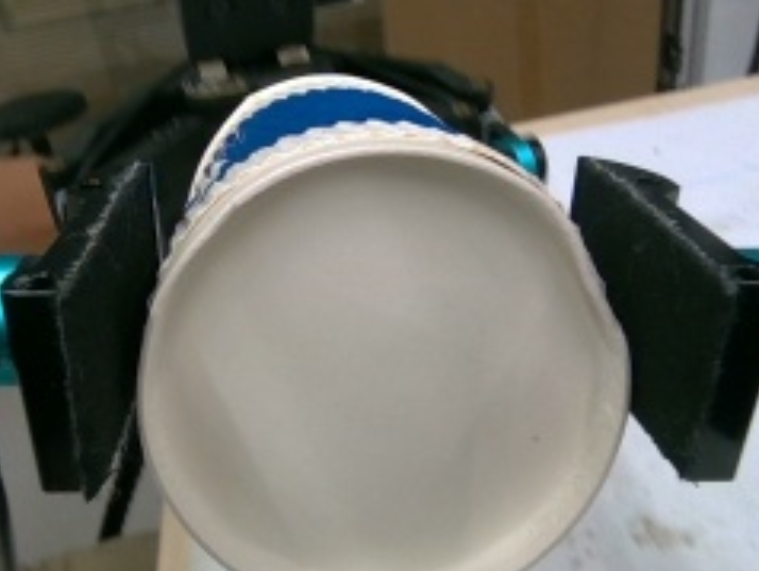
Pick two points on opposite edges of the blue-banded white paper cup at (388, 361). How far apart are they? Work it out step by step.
Real span ≈ 6.0 cm
Opposite edges: (162, 281), (616, 442)
Apparent span = √((616 − 162)² + (442 − 281)²) = 482 px
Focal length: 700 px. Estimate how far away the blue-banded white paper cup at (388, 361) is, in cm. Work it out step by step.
Distance = focal length × real span / apparent span = 700 × 6.0 / 482 = 8.7 cm
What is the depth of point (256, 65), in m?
0.226
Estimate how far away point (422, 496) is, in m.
0.089
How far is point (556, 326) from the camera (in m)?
0.085
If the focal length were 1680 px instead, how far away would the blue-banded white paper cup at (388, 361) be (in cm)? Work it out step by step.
Distance = focal length × real span / apparent span = 1680 × 6.0 / 482 = 20.9 cm
